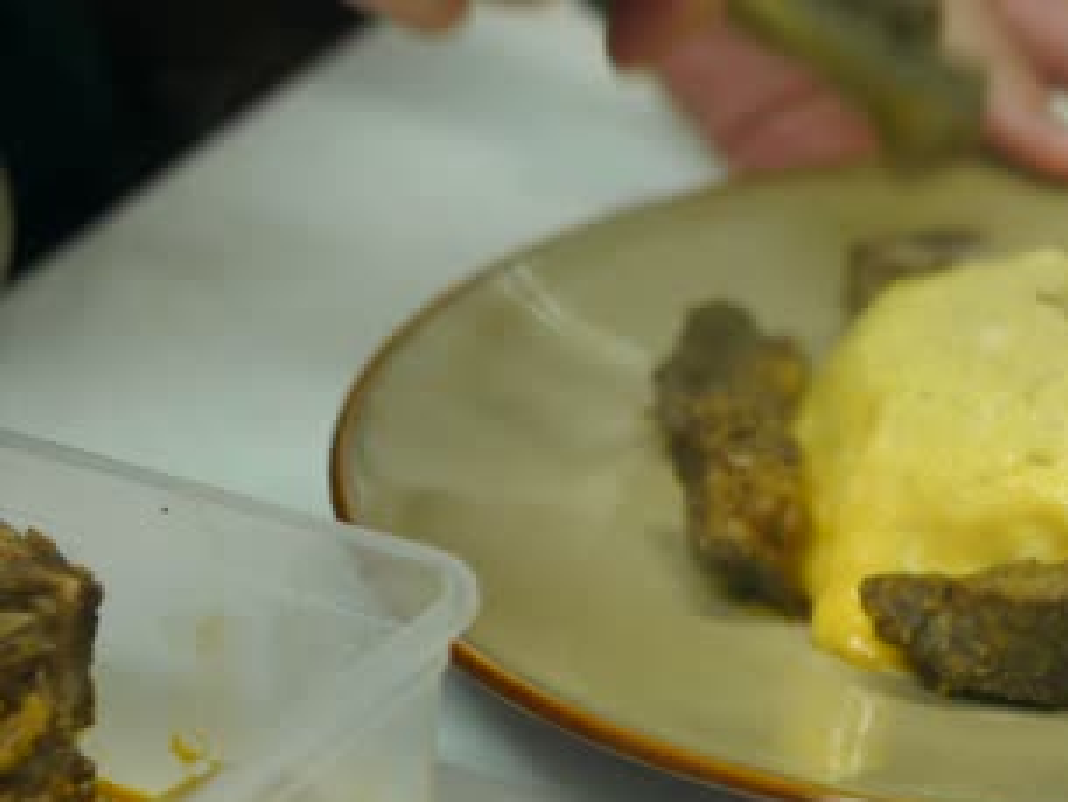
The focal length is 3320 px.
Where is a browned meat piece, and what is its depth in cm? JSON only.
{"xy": [737, 450], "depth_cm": 59.9}
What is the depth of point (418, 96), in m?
0.83
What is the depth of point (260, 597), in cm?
50.1
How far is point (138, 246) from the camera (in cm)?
73.8
